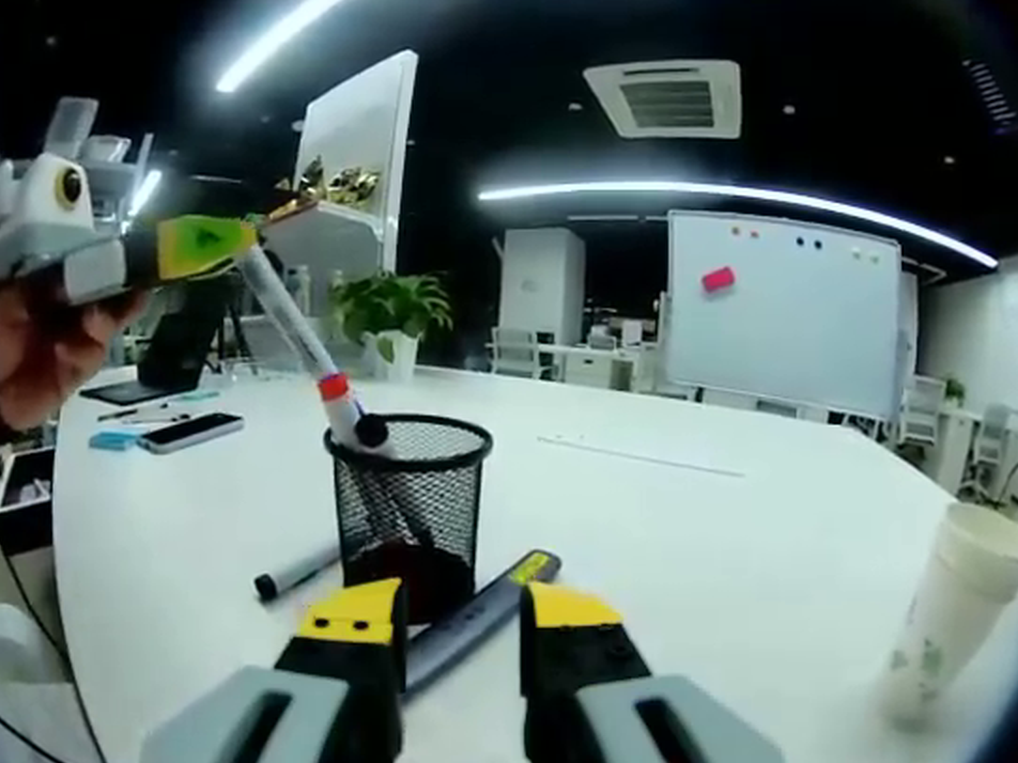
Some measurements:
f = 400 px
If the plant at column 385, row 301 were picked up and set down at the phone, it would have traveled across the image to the left.
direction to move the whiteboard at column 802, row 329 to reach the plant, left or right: left
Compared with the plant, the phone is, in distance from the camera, closer.
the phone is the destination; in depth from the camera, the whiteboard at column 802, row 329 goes closer
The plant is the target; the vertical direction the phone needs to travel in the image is up.
